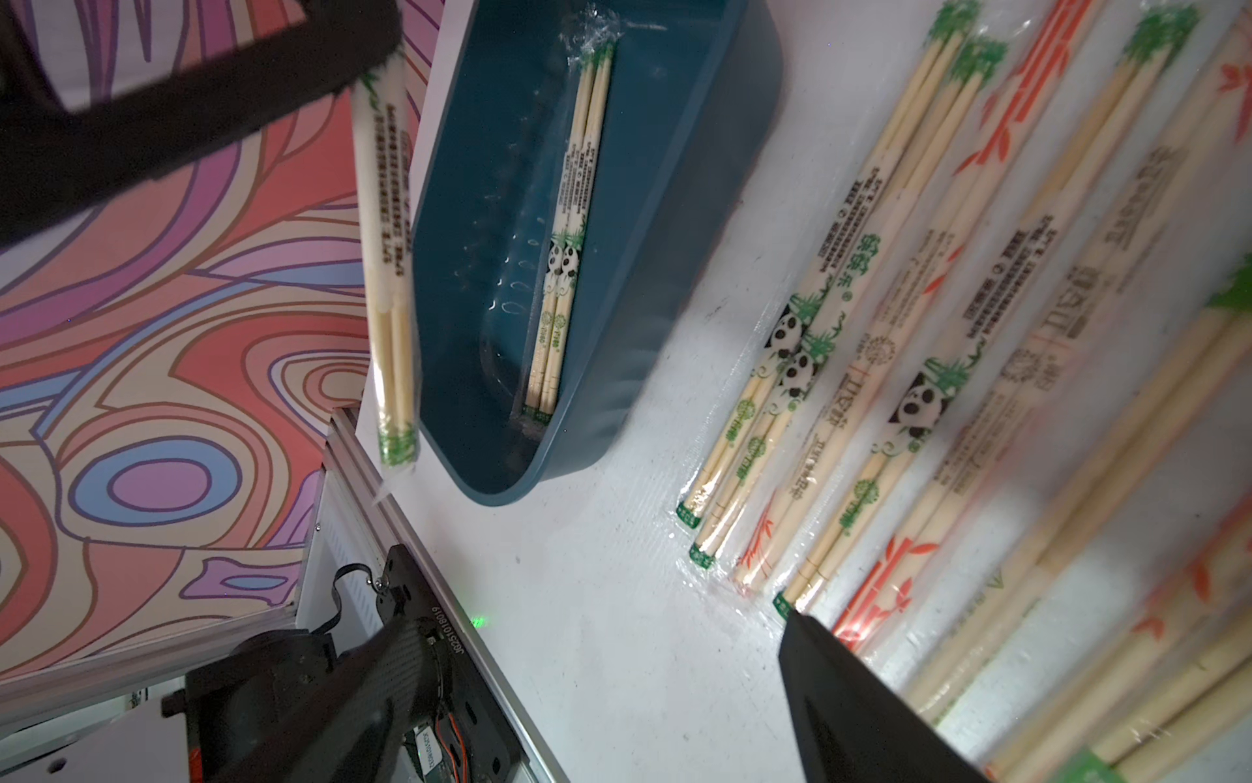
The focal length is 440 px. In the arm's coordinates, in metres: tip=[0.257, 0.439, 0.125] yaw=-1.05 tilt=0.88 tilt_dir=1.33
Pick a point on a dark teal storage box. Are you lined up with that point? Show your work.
Dark teal storage box: at (502, 161)
Spot straight below the gripper: (783, 550)
Gap right in the picture ≈ -0.159 m
Gap up in the picture ≈ 0.203 m
Picture right, in the arm's axes = (cos(yaw), sin(yaw)) = (cos(-1.05), sin(-1.05)) = (0.498, -0.867)
Picture up, in the arm's axes = (-sin(yaw), cos(yaw)) = (0.867, 0.498)
Move = gap right * picture right + gap up * picture up = -0.159 * (0.498, -0.867) + 0.203 * (0.867, 0.498) = (0.097, 0.239) m
Target = tip + move = (0.257, 0.439) + (0.097, 0.239) = (0.354, 0.678) m
Distance to move = sqrt(0.097^2 + 0.239^2) = 0.258 m
Lined up (within 0.02 m)? 0.258 >= 0.02, so no
